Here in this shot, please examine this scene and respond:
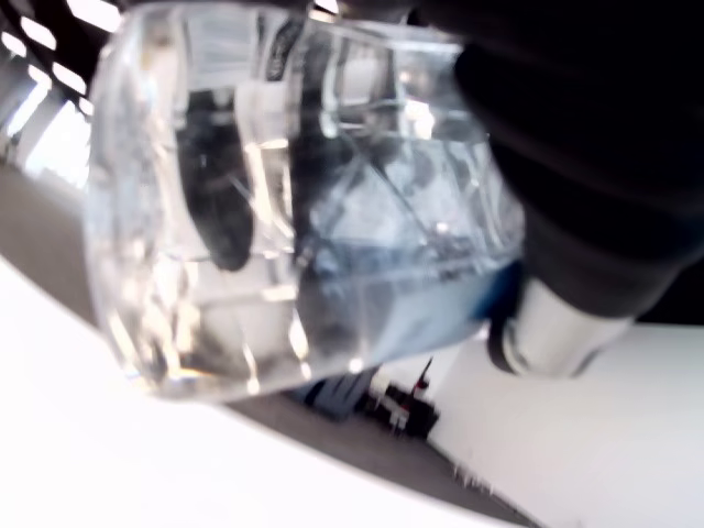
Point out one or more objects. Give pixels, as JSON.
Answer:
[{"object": "bottle", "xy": [297, 208]}]

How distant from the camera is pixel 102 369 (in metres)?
0.477

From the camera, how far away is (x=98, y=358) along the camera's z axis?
1.627 feet
